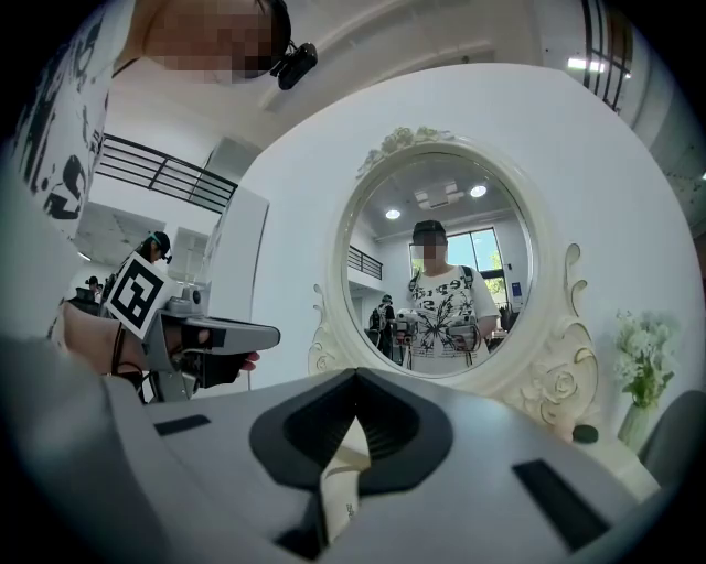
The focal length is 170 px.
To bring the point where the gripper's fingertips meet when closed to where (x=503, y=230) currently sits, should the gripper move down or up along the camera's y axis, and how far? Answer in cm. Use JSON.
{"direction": "up", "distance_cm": 16.9}

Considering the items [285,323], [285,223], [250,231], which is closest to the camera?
[285,323]

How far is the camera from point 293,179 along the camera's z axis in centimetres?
87.6

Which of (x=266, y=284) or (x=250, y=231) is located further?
(x=250, y=231)

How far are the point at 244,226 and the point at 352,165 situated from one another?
2.685ft

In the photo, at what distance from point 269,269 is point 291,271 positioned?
25.6 cm

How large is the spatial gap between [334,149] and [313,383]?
92.0 centimetres

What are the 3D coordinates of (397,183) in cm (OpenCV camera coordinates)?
(12.8, -30.9, 45.1)

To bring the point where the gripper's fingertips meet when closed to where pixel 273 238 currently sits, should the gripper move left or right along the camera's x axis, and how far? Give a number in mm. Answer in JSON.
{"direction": "left", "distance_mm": 458}

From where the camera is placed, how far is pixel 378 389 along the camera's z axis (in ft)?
0.261

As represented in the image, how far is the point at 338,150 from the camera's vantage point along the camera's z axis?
64.3 cm

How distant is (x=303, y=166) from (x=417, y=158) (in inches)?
28.54

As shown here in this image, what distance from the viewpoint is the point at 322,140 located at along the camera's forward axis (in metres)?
0.787

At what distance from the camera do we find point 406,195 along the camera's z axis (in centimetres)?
44.3

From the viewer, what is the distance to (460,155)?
314 mm

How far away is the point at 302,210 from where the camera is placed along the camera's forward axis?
70.4 centimetres

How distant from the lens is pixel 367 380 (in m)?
0.089

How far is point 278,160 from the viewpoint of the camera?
1.270 m

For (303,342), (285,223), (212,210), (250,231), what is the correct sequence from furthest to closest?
(212,210) > (250,231) > (285,223) > (303,342)

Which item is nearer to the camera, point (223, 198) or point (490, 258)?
point (490, 258)

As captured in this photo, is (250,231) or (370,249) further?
(250,231)

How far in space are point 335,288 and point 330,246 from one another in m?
0.127

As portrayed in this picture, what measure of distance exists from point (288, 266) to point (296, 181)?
0.550 metres

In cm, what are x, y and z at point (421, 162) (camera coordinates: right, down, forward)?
(19.1, -35.3, 39.6)

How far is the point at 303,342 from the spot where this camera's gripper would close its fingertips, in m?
0.482

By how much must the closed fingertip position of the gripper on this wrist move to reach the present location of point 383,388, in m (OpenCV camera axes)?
(0.022, 0.000, -0.029)

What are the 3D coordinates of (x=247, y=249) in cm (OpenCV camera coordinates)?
(-69.4, -23.1, 95.5)
